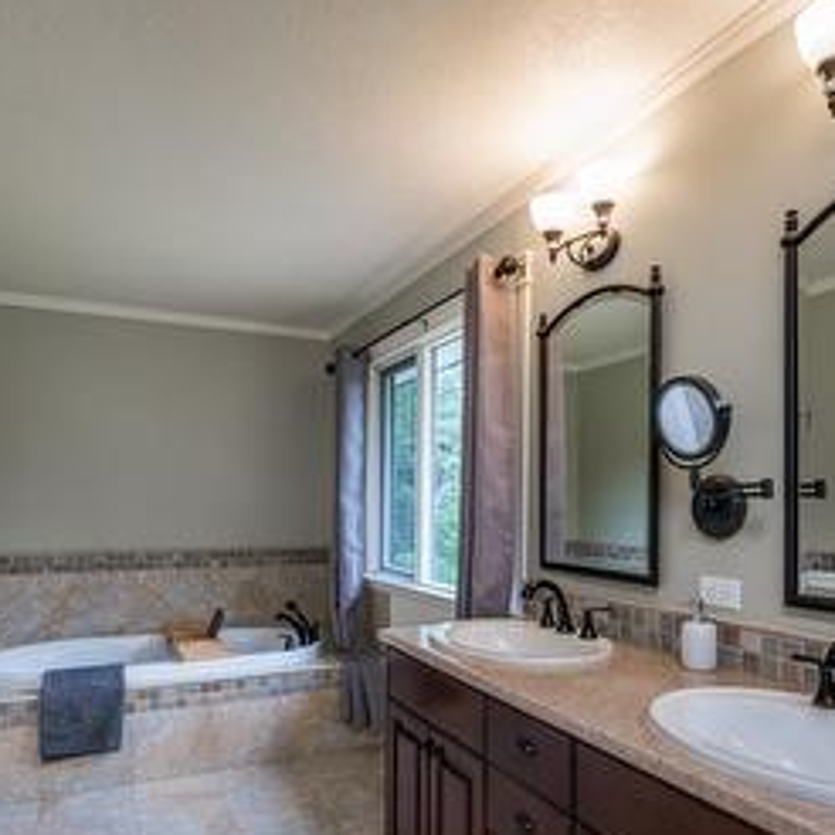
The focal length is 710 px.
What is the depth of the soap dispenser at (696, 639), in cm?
175.8
